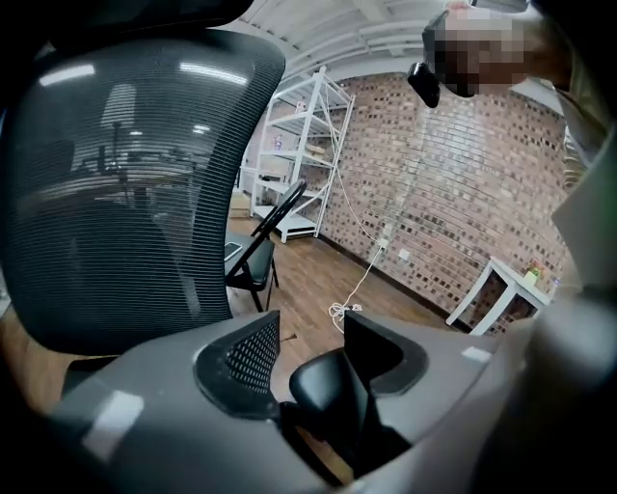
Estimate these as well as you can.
Question: Find the distance between the point at (199, 127) and the camera.
Options: 12 cm | 8 cm
Answer: 12 cm

Question: How far does the point at (314, 234) lie from the point of view of this shot?
Options: 204 cm | 402 cm | 792 cm | 104 cm
Answer: 204 cm

Question: depth from camera for the point at (357, 298)
Options: 55 cm | 26 cm | 114 cm
Answer: 114 cm

